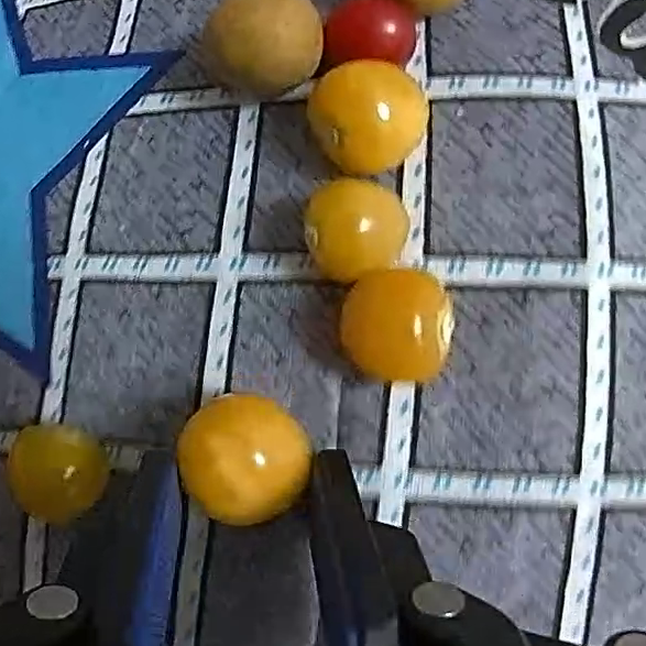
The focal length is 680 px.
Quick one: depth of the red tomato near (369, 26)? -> 13.1 cm
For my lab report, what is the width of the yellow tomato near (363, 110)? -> 2.3 cm
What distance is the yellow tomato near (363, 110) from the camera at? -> 12.5 cm
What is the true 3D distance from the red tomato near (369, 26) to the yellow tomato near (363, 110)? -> 2.2 cm
